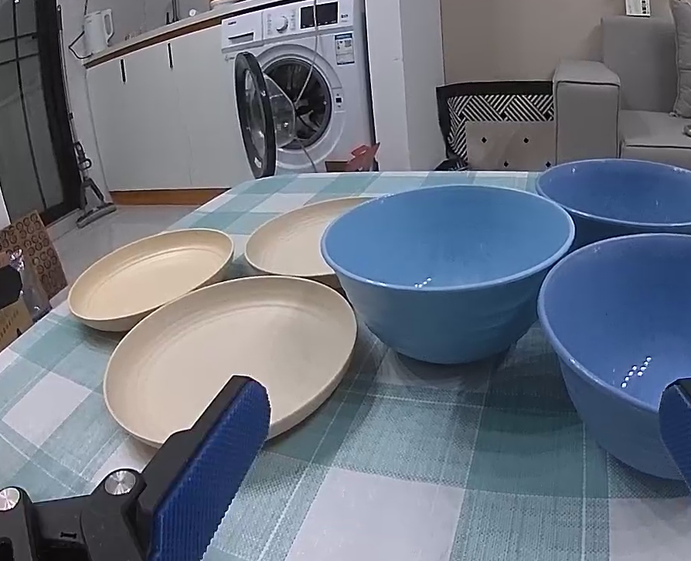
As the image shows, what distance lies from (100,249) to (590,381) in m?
2.284

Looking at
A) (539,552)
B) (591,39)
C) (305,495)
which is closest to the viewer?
(539,552)

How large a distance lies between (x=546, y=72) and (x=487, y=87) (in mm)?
271

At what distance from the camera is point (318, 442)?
0.901ft

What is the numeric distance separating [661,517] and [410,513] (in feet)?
0.413

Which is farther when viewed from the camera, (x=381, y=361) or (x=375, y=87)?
(x=375, y=87)

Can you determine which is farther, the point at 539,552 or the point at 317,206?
the point at 317,206

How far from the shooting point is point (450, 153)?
208.7 centimetres

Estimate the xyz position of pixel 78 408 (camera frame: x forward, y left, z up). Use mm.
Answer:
(332, 223, -103)

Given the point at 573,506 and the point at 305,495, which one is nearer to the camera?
the point at 573,506

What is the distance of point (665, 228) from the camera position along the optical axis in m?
0.259

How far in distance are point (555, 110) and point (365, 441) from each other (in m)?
1.178

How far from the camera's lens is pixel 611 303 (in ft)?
0.823

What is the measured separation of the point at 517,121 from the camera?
189.2 cm

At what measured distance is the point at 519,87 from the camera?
181.2 centimetres

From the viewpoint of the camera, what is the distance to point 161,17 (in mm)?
2507

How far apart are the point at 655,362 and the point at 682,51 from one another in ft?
5.390

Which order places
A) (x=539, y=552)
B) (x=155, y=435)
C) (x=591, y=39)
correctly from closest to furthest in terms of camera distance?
(x=539, y=552), (x=155, y=435), (x=591, y=39)

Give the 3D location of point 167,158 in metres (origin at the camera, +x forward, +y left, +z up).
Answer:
(2.288, 0.949, 0.600)

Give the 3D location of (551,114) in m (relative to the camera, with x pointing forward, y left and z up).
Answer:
(1.805, -0.859, 0.714)

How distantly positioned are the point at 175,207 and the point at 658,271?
7.988ft

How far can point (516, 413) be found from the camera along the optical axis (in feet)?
0.861

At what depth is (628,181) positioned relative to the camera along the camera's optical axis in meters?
0.389
